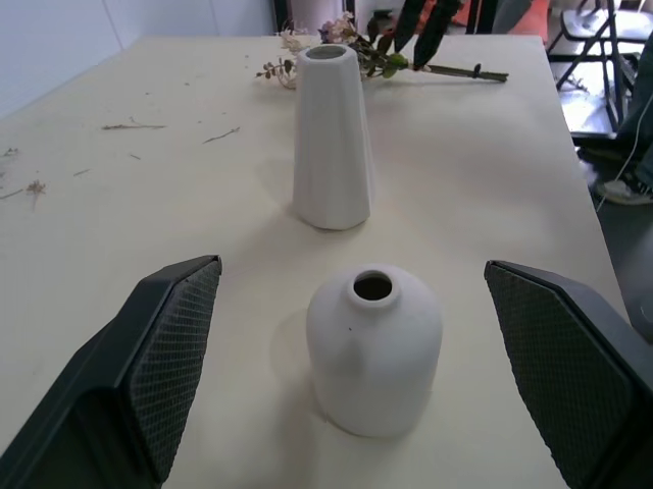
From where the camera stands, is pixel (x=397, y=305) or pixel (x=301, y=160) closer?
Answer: Pixel (x=397, y=305)
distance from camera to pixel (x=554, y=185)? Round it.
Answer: About 35 centimeters
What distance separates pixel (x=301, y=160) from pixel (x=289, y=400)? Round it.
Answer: About 17 centimeters
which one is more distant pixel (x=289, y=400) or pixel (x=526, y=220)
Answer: Pixel (x=526, y=220)
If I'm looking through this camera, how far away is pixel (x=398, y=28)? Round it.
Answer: About 47 centimeters
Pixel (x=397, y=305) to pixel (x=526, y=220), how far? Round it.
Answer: About 20 centimeters
